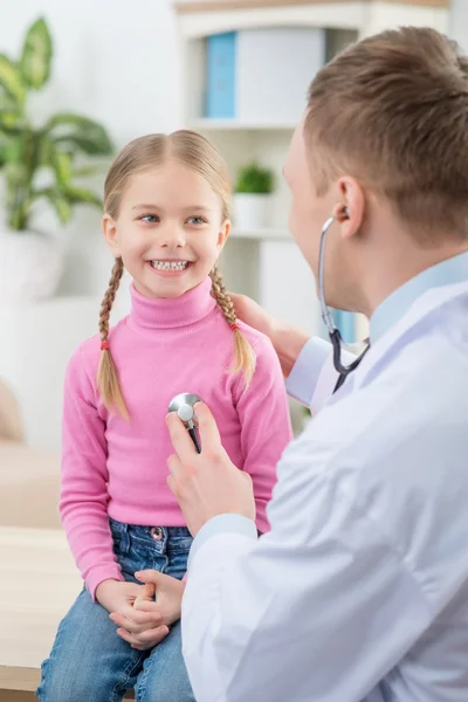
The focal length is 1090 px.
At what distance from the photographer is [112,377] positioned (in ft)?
4.83

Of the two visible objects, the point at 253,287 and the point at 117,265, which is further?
the point at 253,287

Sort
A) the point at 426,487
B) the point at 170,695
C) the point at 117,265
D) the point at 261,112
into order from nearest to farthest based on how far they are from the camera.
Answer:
the point at 426,487 → the point at 170,695 → the point at 117,265 → the point at 261,112

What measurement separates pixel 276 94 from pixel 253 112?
0.10m

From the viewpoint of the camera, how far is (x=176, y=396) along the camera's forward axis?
1.42 metres

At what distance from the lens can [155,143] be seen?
146 centimetres

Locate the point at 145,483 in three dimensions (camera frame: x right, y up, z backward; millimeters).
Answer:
(-117, -176, -1439)

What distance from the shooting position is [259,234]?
3.89 metres

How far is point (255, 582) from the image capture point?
0.99 meters

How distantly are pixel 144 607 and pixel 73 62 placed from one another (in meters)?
3.54

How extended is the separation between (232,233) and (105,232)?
246cm

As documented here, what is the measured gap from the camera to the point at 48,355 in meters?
4.49

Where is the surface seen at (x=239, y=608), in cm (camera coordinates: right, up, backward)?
(0, -23, -99)

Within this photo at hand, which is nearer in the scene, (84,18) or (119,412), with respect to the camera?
(119,412)

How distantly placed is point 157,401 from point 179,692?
0.37 metres

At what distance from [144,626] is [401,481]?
1.80 feet

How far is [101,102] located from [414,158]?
12.0 ft

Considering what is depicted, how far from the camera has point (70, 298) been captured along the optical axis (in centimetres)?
449

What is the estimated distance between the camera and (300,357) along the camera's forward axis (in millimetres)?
1661

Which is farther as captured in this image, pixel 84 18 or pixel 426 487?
pixel 84 18

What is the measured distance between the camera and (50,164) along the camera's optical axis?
4250mm

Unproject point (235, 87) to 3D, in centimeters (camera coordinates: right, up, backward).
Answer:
(1, 92, -380)

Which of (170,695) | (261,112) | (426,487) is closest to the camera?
(426,487)
